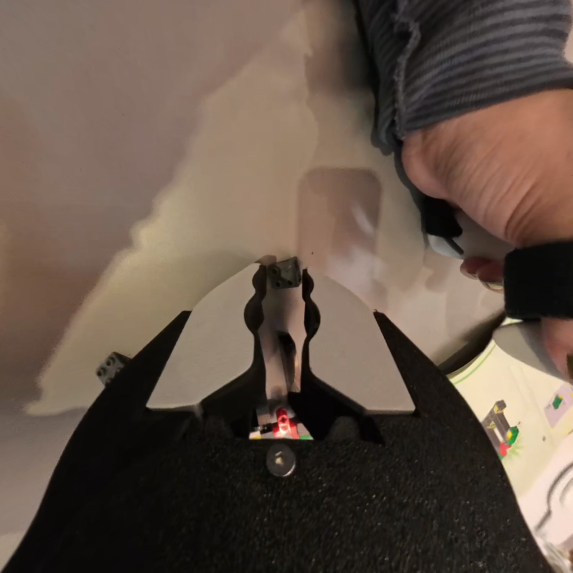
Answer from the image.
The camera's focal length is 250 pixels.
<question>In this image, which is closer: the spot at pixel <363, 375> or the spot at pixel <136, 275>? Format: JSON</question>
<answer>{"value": "spot at pixel <363, 375>"}</answer>
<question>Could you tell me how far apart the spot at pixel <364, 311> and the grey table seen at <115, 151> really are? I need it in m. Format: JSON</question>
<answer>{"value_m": 0.137}</answer>
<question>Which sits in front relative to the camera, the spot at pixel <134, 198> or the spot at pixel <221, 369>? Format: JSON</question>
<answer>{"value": "spot at pixel <221, 369>"}</answer>
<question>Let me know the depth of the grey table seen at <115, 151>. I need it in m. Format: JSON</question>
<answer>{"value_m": 0.120}</answer>
